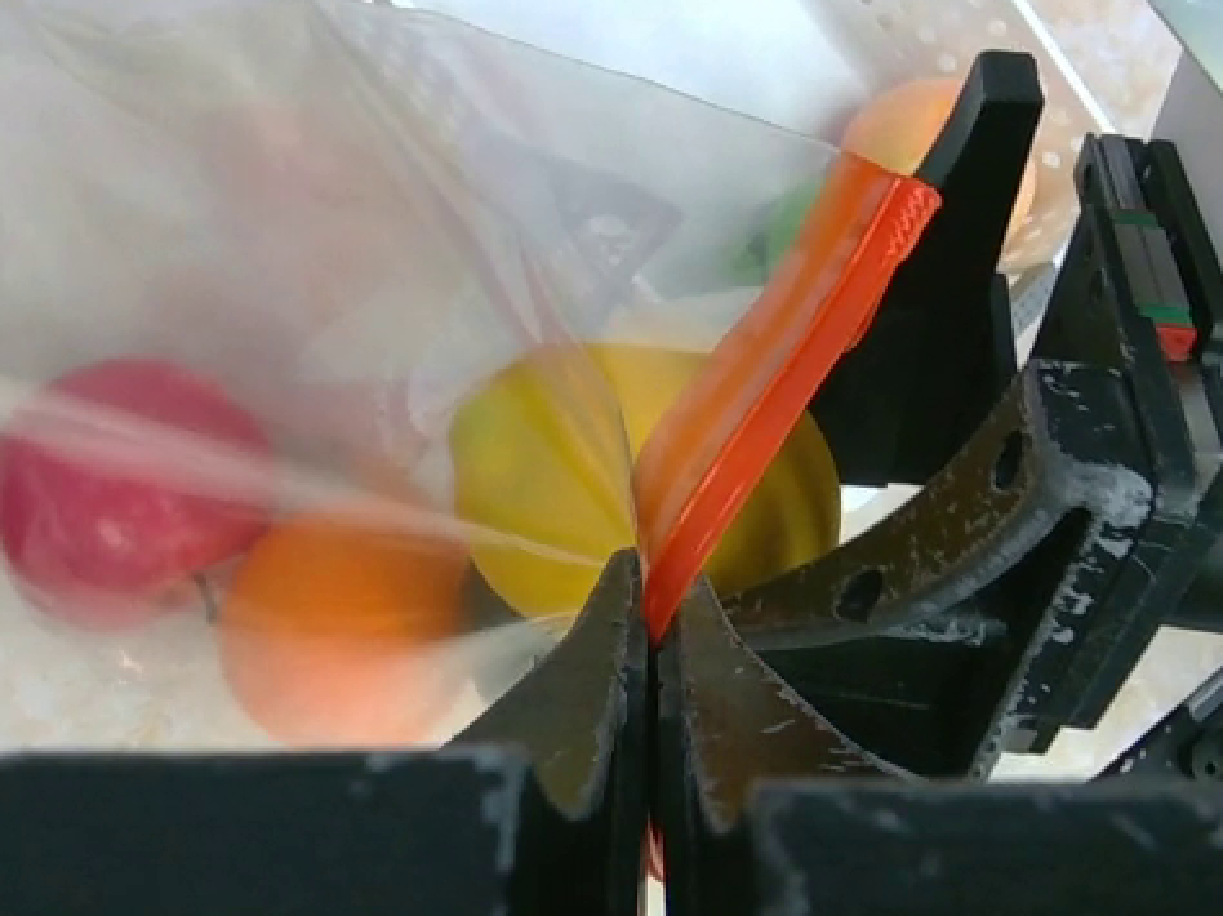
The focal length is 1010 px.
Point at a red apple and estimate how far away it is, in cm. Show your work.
Location: (127, 478)
Edge pixels: (12, 573), (228, 401)
Size in the image = √((228 - 12)² + (573 - 401)²) = 276 px
Real size ≈ 8.6 cm
Depth = focal length · real size / size in the image = 1010 · 8.6 / 276 = 31.5 cm
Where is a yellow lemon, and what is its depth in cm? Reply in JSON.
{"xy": [550, 437], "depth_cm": 17.4}
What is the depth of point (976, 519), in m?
0.129
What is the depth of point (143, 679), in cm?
34.4
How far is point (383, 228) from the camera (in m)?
0.387
